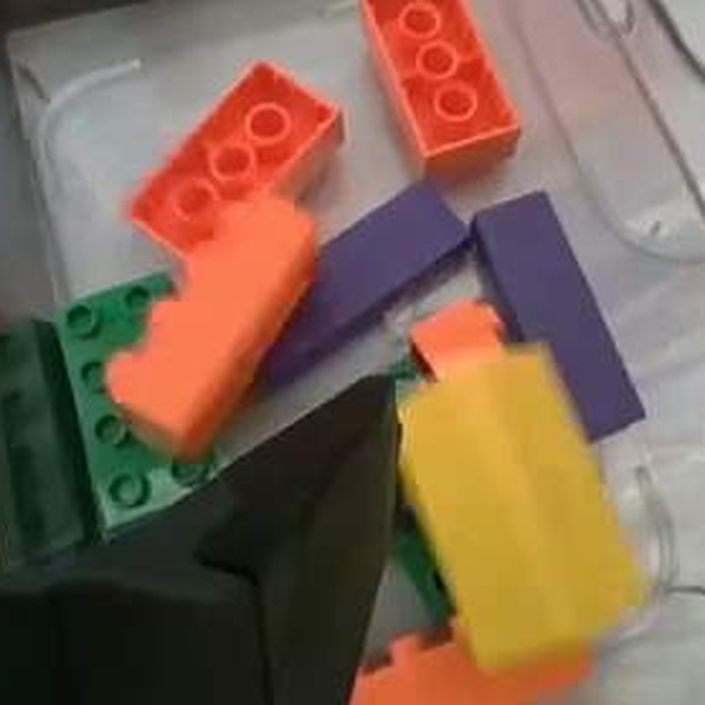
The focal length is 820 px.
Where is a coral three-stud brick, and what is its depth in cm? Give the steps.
Pixel: (437, 69)
Edge pixels: (388, 97), (488, 54)
Apparent size = √((488 − 388)² + (97 − 54)²) = 109 px
True size ≈ 3.5 cm
Distance from the camera = focal length × true size / apparent size = 820 × 3.5 / 109 = 26.3 cm
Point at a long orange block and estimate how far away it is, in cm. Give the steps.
Pixel: (178, 381)
Edge pixels: (143, 429), (288, 203)
Apparent size = √((288 − 143)² + (429 − 203)²) = 269 px
True size ≈ 7.0 cm
Distance from the camera = focal length × true size / apparent size = 820 × 7.0 / 269 = 21.3 cm
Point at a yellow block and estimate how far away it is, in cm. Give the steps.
Pixel: (498, 465)
Edge pixels: (458, 367), (572, 649)
Apparent size = √((572 − 458)² + (649 − 367)²) = 304 px
True size ≈ 6.3 cm
Distance from the camera = focal length × true size / apparent size = 820 × 6.3 / 304 = 17.0 cm
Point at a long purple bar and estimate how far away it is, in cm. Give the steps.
Pixel: (543, 297)
Edge pixels: (501, 207), (606, 435)
Apparent size = √((606 − 501)² + (435 − 207)²) = 251 px
True size ≈ 7.3 cm
Distance from the camera = focal length × true size / apparent size = 820 × 7.3 / 251 = 23.8 cm
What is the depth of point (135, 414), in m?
0.20
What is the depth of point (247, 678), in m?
0.06
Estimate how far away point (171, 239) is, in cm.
23.8
